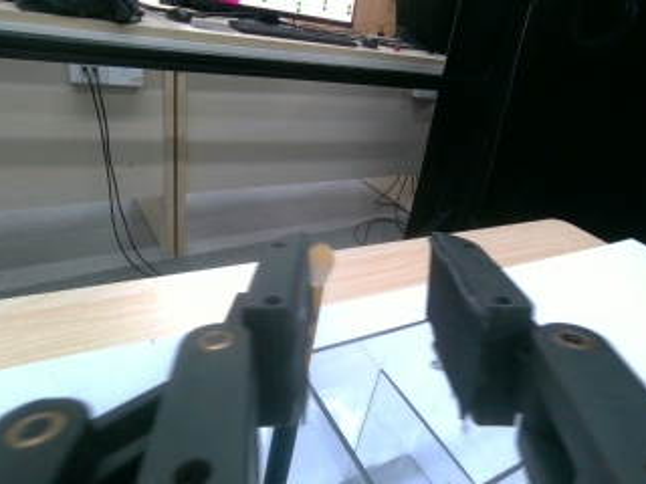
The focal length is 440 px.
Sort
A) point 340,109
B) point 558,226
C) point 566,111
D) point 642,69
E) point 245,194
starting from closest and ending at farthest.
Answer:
point 558,226
point 642,69
point 566,111
point 340,109
point 245,194

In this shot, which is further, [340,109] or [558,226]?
[340,109]

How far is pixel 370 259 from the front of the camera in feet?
1.517

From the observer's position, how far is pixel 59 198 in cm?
124.1

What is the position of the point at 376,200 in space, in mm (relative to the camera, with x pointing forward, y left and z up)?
(2152, -264, 203)

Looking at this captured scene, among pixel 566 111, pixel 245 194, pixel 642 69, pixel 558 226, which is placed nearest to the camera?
pixel 558 226

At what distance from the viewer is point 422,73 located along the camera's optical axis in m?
1.203

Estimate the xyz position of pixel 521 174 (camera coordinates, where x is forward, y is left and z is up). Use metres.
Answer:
(1.487, -0.682, 0.232)

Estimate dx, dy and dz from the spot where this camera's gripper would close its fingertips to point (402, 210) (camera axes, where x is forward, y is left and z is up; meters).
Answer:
(1.978, -0.371, 0.157)

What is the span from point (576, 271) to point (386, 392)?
1.237 feet

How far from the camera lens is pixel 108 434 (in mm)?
61

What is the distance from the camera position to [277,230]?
1810mm

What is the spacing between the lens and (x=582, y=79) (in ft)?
4.126

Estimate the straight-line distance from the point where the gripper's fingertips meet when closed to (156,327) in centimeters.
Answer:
25.7

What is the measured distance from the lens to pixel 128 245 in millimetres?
1561

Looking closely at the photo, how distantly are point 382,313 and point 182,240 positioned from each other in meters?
1.314

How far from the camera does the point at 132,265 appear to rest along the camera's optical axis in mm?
1499

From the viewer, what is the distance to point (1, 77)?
103.6cm

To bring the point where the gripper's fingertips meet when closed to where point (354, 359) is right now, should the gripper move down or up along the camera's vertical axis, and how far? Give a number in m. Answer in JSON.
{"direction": "down", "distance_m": 0.039}

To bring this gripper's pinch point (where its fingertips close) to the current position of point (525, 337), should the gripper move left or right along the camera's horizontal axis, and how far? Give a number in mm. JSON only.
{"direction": "right", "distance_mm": 24}

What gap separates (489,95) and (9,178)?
139.1cm

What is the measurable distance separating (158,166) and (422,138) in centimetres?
110.4

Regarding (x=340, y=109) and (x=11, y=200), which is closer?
(x=11, y=200)

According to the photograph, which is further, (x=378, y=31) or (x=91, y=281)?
(x=378, y=31)

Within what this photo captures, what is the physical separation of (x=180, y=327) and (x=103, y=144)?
3.555ft

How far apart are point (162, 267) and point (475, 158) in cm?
113.2

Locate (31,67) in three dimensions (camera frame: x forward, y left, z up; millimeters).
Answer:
(1053, 702, 421)
